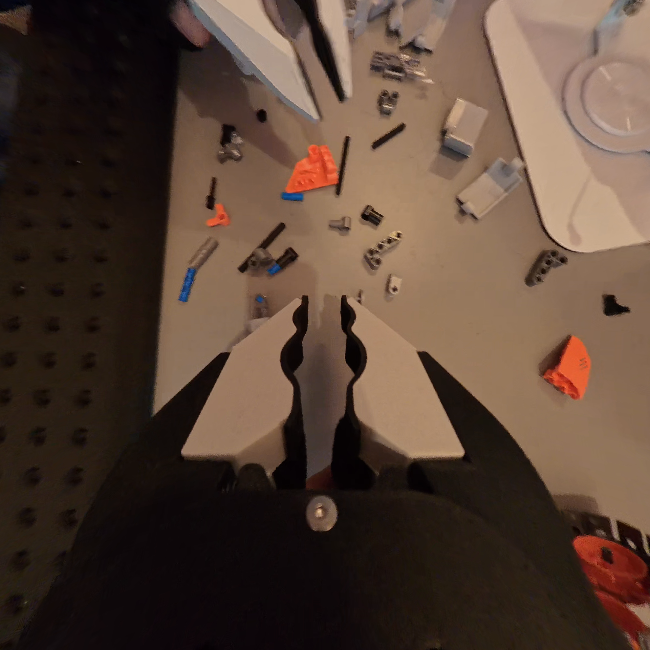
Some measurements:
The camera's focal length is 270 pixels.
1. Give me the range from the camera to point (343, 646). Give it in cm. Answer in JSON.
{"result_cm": 3.6}
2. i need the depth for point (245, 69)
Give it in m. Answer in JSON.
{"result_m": 0.163}
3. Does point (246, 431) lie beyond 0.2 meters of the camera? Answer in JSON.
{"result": false}
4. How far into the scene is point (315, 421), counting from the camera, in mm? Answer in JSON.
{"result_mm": 185}
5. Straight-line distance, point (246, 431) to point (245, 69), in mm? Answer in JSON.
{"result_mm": 204}
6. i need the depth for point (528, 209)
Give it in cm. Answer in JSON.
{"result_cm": 21.1}
